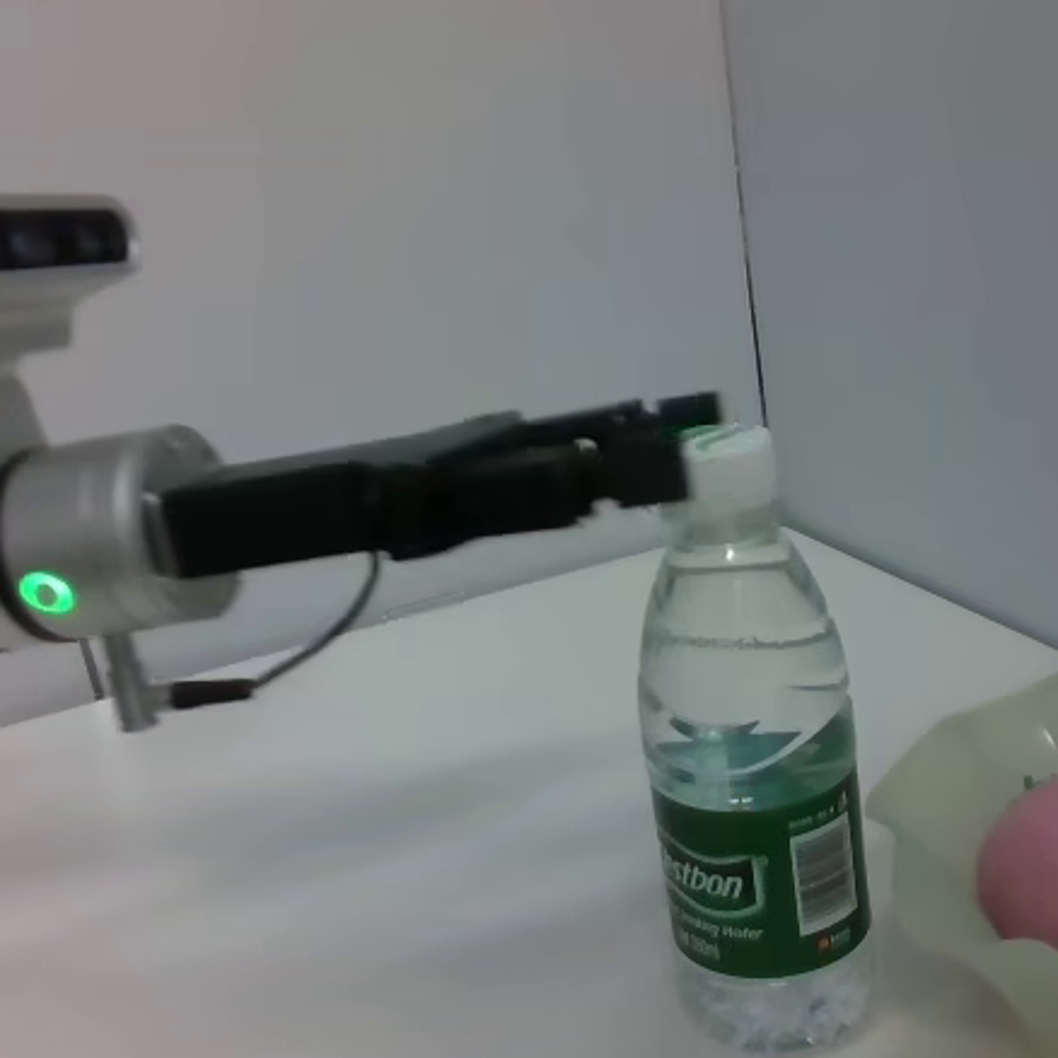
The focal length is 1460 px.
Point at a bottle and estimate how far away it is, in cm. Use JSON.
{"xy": [745, 675], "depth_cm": 38.6}
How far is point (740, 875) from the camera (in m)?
0.40
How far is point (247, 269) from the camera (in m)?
0.74
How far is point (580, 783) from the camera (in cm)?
60.7
